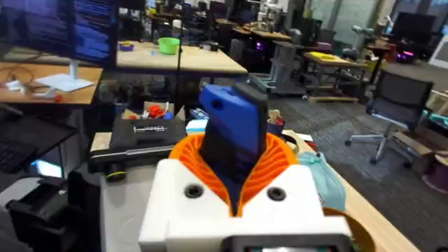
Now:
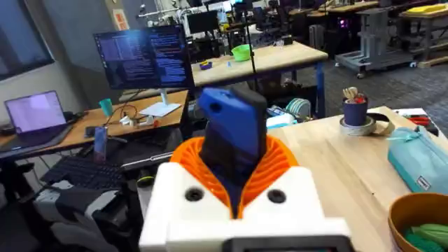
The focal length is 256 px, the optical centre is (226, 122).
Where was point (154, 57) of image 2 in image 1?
[73, 22]
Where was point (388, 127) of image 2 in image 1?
[295, 148]
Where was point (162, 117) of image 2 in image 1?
[67, 92]
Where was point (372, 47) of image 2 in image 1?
[279, 75]
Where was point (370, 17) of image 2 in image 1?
[283, 48]
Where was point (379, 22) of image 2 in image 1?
[289, 55]
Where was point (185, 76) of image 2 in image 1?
[107, 54]
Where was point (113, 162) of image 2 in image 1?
[3, 138]
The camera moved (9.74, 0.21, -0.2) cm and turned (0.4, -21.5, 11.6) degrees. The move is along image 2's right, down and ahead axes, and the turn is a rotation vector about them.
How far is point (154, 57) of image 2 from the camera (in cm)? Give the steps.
Match in image 1: (73, 22)
Lens distortion: small
Corrected for the turn = (73, 22) rotated by (-0.4, 21.5, -11.6) degrees = (170, 57)
Disparity in x = 170 − 154 = 16 px
Pixels from centre = 170 − 226 = -56 px
Depth = (focal length × move right − pixels from centre × move ahead) / disparity = (256 × 9.74 − (-56) × (-0.2)) / 16 = (2493.44 − 11.2) / 16 = 2482.24 / 16 = 155.1 cm
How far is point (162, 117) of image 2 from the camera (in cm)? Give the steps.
Match in image 1: (67, 92)
Lens distortion: small
Corrected for the turn = (67, 92) rotated by (-0.4, 21.5, -11.6) degrees = (177, 117)
Disparity in x = 177 − 162 = 15 px
Pixels from centre = 177 − 226 = -49 px
Depth = (focal length × move right − pixels from centre × move ahead) / disparity = (256 × 9.74 − (-49) × (-0.2)) / 15 = (2493.44 − 9.8) / 15 = 2483.64 / 15 = 165.6 cm
